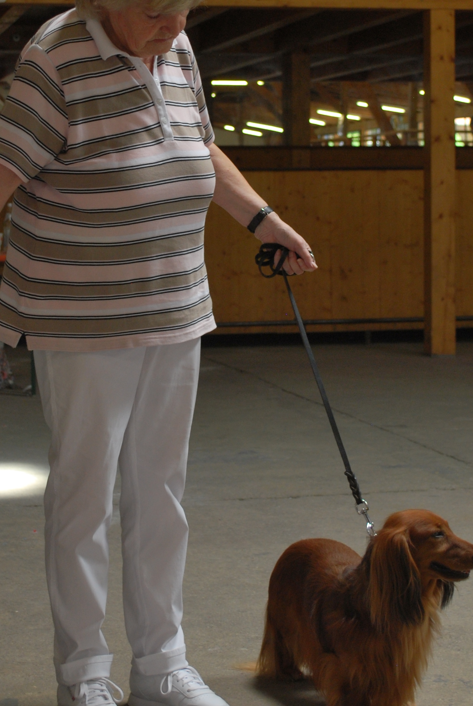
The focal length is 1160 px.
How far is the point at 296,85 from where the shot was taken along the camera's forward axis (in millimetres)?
11371

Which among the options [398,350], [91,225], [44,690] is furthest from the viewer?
[398,350]

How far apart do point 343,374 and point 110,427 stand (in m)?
6.13

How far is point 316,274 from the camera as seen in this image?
34.4 feet

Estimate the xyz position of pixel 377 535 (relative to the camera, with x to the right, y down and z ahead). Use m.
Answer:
(0.28, 0.36, 2.39)

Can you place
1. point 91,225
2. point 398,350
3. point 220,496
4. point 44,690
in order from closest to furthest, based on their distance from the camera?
point 91,225 → point 44,690 → point 220,496 → point 398,350

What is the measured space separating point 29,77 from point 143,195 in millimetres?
323

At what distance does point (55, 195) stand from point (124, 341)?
0.32 m

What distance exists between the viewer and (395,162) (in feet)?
37.4

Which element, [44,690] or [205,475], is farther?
[205,475]

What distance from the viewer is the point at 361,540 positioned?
3966 mm

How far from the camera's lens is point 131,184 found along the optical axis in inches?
89.2

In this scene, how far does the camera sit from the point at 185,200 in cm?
235

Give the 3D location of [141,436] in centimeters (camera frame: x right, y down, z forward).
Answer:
(-20, 17, 243)

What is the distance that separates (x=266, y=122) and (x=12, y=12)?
3.03 m

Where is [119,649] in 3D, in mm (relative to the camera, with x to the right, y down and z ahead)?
(-298, 747, 3002)

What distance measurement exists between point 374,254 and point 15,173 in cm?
855

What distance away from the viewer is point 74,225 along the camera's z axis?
227cm

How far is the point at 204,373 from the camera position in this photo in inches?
328

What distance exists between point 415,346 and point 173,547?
7.93m

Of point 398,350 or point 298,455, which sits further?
point 398,350

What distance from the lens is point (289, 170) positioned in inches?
405

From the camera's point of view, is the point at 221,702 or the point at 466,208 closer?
the point at 221,702
